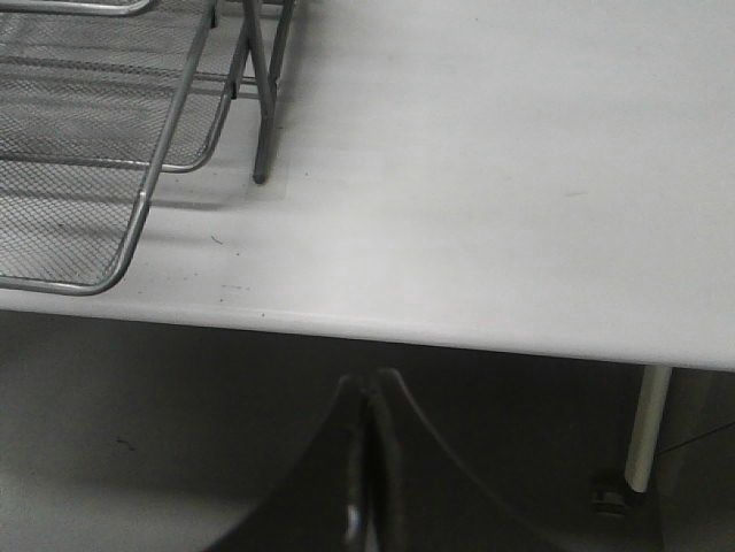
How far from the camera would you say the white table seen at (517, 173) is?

The depth is 44.8 cm.

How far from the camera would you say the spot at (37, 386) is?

The depth is 114.4 cm.

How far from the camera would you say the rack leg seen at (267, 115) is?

The depth is 45.8 cm.

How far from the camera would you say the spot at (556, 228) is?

The depth is 42.4 cm.

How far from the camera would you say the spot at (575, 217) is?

The depth is 42.8 cm.

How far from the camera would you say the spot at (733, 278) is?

The depth is 40.3 cm.

